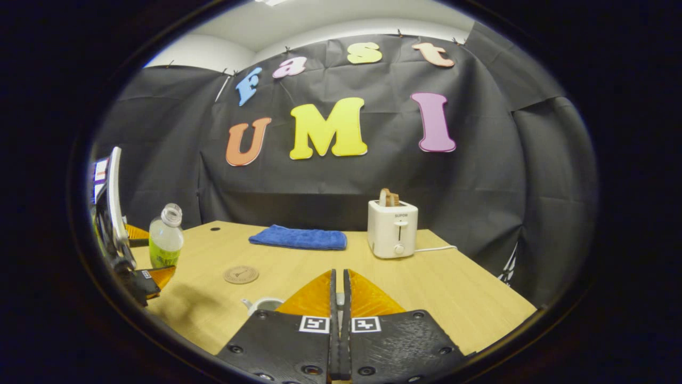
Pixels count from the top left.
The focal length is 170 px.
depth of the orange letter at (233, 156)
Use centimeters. About 81.0cm.
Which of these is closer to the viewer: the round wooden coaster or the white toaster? The round wooden coaster.
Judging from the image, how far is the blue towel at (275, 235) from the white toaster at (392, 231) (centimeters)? About 42.2cm.
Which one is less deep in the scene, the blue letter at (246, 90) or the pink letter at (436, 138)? The pink letter.
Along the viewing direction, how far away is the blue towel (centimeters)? About 59.0cm.
